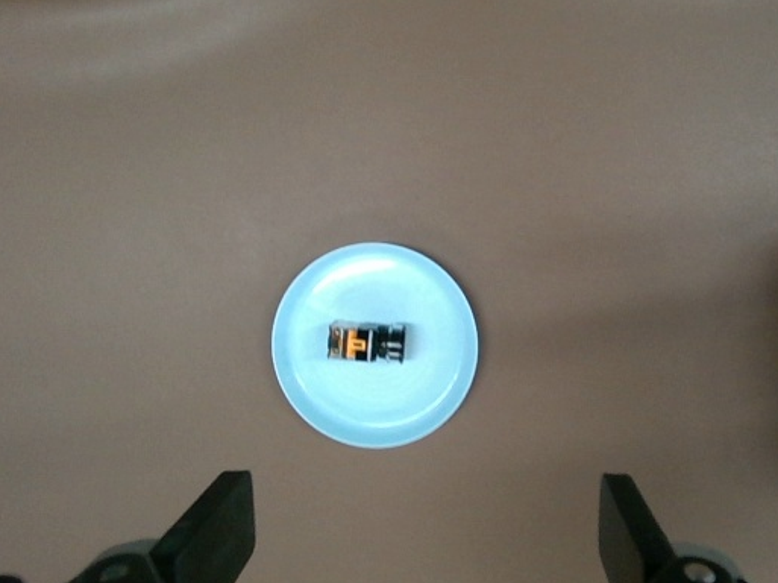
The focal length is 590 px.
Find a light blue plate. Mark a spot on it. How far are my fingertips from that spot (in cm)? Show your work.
Where the fingertips would meet: pixel (427, 505), depth ≈ 16.4 cm
Light blue plate: pixel (379, 404), depth ≈ 54.4 cm
Ahead = object depth - fingertip depth = 54.4 - 16.4 = 38.0 cm
Right of the fingertips ≈ -6.8 cm
Down from the fingertips ≈ 5.0 cm
Total distance = √(ahead² + right² + down²) = √(38.0² + (-6.8)² + 5.0²) = 38.9 cm
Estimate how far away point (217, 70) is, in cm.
52.8
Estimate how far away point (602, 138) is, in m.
0.531
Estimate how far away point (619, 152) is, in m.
0.532
